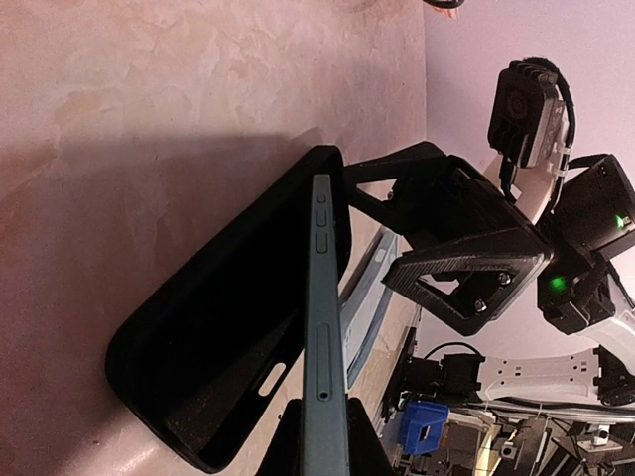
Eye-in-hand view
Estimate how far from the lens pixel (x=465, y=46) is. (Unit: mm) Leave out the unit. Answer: 531
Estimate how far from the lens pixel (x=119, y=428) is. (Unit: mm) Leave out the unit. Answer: 81
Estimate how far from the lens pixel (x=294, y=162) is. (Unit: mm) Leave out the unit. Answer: 161
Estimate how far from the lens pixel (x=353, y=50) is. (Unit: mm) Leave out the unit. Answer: 215
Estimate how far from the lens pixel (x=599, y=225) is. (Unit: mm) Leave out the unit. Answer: 196
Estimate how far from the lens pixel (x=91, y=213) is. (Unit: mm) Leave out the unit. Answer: 72
